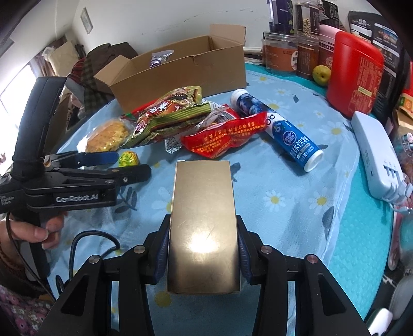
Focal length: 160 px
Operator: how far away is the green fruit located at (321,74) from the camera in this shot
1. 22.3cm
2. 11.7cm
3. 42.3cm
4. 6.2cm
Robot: 1.
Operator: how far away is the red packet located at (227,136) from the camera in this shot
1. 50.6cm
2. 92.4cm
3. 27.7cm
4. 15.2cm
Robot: 4.
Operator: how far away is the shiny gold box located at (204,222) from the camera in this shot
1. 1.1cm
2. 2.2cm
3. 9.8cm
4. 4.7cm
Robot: 3.
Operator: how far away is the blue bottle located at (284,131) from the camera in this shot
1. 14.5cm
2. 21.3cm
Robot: 1.
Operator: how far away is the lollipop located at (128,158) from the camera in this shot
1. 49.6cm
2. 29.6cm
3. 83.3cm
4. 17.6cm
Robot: 4.
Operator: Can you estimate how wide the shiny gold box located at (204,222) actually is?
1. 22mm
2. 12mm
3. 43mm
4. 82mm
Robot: 3.
